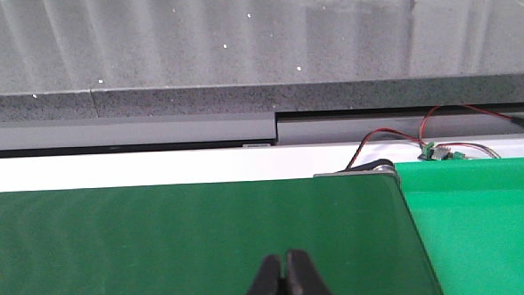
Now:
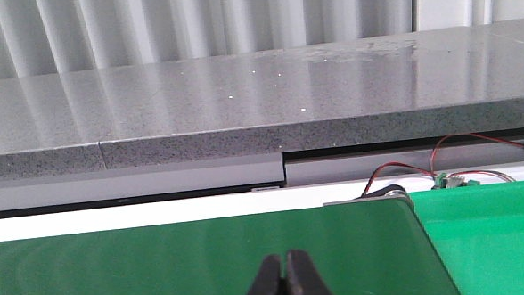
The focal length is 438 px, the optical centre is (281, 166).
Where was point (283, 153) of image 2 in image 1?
[277, 113]
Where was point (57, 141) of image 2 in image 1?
[47, 84]
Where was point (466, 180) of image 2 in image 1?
[452, 151]
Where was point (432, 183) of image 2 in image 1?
[419, 151]
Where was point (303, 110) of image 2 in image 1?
[299, 69]
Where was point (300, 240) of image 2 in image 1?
[291, 211]
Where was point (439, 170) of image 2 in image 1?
[427, 138]
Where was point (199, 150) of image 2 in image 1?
[192, 104]
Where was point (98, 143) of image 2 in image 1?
[90, 91]
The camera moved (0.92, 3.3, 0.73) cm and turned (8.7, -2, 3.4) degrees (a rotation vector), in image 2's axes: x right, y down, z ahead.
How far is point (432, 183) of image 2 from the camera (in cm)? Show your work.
In image 1: (419, 151)
Lens distortion: small
Without the rotation = (419, 151) rotated by (-8.7, 2, -3.4) degrees = (438, 209)
Parallax in y = 209 - 183 = 26 px
Pixels from centre = 209 - 166 = 43 px
Depth = (focal length * move down - pixels from centre * move ahead) / parallax = (438 * 3.3 - 43 * 0.73) / 26 = (1445.4 - 31.39) / 26 = 1414.01 / 26 = 54.4 cm
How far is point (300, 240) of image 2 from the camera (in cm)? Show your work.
In image 1: (291, 211)
Lens distortion: small
Without the rotation = (291, 211) rotated by (-8.7, 2, -3.4) degrees = (312, 279)
Parallax in y = 279 - 240 = 39 px
Pixels from centre = 279 - 166 = 113 px
Depth = (focal length * move down - pixels from centre * move ahead) / parallax = (438 * 3.3 - 113 * 0.73) / 39 = (1445.4 - 82.49) / 39 = 1362.91 / 39 = 34.9 cm
